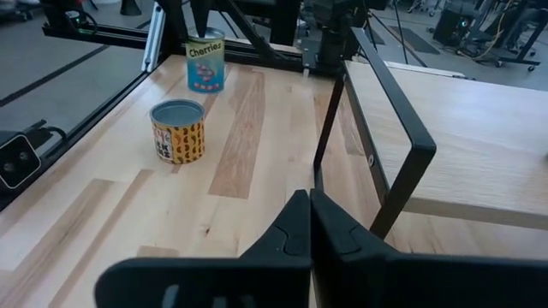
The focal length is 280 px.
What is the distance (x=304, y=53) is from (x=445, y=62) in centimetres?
354.9

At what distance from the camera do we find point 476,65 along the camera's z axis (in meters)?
3.44

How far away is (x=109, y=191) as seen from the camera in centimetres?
31.2

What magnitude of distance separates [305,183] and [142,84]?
14.48 inches

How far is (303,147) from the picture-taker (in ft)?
1.38

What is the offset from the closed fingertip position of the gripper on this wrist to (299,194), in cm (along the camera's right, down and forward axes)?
(-0.3, -0.5, -1.1)

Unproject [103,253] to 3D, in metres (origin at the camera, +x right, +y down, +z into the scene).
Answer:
(-0.162, 0.092, 0.255)

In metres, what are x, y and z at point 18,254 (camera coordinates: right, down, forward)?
(-0.231, 0.088, 0.244)

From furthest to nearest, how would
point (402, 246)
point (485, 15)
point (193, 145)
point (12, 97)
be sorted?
1. point (485, 15)
2. point (12, 97)
3. point (193, 145)
4. point (402, 246)

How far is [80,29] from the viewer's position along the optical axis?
637 millimetres

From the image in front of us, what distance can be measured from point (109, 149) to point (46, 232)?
13.1cm

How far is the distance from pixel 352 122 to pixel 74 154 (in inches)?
16.68

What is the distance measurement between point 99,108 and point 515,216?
513 millimetres

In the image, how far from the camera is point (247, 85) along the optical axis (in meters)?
0.56

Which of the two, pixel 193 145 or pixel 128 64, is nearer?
pixel 193 145

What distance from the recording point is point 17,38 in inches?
94.31

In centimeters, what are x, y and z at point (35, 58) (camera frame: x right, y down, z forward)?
(-191.4, -77.0, 216.4)

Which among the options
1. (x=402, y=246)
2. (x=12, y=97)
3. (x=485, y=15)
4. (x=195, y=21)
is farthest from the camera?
(x=485, y=15)

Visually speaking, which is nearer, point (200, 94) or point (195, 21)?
point (195, 21)

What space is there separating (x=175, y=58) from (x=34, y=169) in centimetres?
39.6

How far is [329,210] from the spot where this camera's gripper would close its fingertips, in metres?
0.03

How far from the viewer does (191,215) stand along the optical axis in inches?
11.90

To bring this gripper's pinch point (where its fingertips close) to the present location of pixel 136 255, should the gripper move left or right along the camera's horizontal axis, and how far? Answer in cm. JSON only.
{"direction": "left", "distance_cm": 14.3}

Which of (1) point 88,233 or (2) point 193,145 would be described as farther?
(2) point 193,145

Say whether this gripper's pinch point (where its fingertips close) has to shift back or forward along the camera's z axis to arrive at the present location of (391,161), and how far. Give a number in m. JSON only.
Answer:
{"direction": "forward", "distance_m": 0.059}

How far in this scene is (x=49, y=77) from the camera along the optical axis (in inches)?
74.81

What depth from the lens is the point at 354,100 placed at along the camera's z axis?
23.7 cm
